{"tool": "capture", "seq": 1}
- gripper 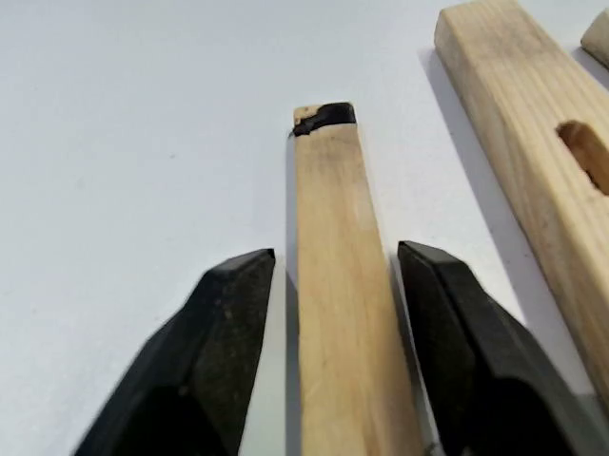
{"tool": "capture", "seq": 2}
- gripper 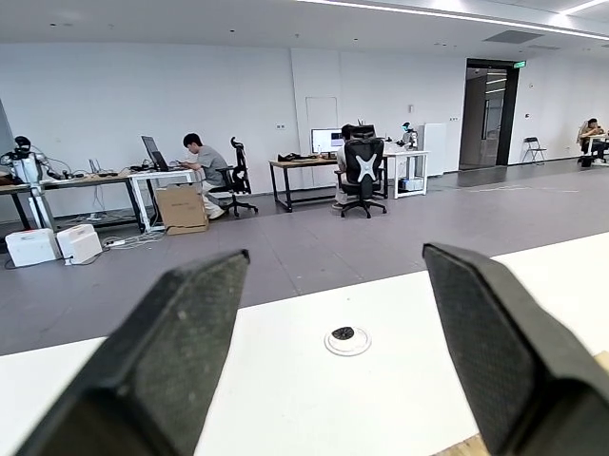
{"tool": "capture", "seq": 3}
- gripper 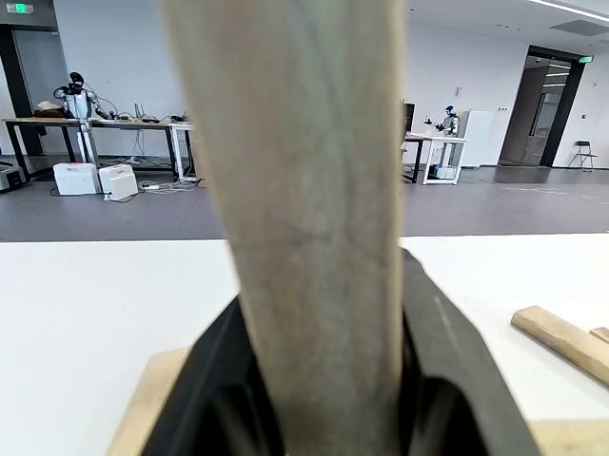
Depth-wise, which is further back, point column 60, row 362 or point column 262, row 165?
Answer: Point column 60, row 362, by depth.
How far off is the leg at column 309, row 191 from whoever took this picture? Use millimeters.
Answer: About 47 mm.
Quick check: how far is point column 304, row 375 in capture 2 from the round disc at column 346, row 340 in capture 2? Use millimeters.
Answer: Somewhere around 77 mm.
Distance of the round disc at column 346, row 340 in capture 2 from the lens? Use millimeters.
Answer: Roughly 371 mm.
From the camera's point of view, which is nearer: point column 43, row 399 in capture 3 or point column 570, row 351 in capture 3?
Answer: The closer one is point column 43, row 399 in capture 3.
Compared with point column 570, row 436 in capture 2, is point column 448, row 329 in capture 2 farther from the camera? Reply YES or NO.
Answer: YES.
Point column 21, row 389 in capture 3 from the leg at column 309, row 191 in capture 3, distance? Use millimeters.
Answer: My estimate is 306 mm.
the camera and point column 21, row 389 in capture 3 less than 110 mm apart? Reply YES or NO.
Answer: NO.
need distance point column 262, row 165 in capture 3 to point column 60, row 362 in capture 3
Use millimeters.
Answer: I'd say 308 mm.
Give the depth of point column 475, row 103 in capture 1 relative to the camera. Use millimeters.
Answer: Maybe 124 mm.
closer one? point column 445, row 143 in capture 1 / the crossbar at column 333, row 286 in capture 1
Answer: The crossbar at column 333, row 286 in capture 1 is closer.
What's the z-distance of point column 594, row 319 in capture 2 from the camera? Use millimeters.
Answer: Point column 594, row 319 in capture 2 sits about 396 mm away.
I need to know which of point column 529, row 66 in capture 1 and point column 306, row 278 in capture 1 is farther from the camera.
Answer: Point column 529, row 66 in capture 1 is further.
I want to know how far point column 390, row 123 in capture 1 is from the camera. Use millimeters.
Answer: The camera is 135 mm from point column 390, row 123 in capture 1.
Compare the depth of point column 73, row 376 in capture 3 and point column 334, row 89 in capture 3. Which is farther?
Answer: Point column 73, row 376 in capture 3 is further.
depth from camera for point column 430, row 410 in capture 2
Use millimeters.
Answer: I'd estimate 276 mm.
